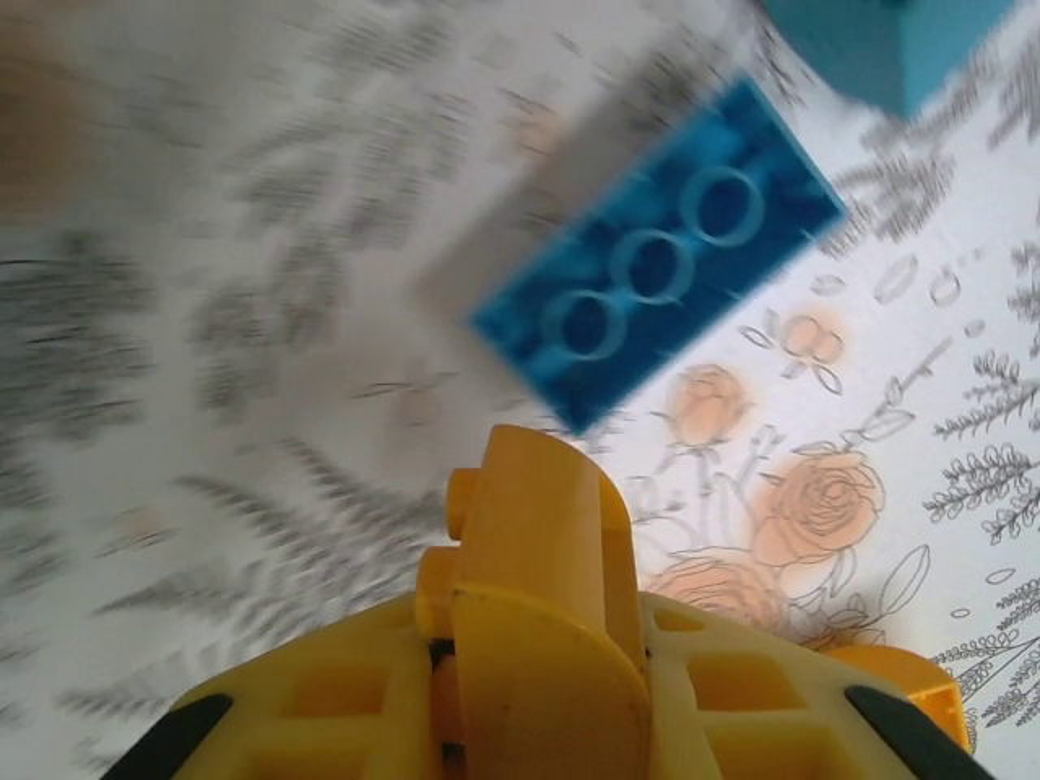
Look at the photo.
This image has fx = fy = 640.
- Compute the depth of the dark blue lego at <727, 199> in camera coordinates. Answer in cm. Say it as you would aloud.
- eleven centimetres
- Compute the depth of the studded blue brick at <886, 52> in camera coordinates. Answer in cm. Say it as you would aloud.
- ten centimetres
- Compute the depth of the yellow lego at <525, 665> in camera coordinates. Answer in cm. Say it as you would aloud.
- six centimetres
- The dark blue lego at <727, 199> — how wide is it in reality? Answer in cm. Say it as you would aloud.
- three centimetres
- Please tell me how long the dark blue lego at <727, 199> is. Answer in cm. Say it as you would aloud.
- seven centimetres
